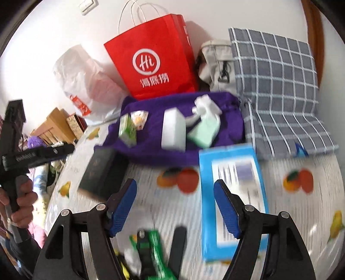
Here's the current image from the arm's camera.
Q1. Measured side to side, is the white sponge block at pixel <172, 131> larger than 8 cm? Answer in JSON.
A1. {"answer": false}

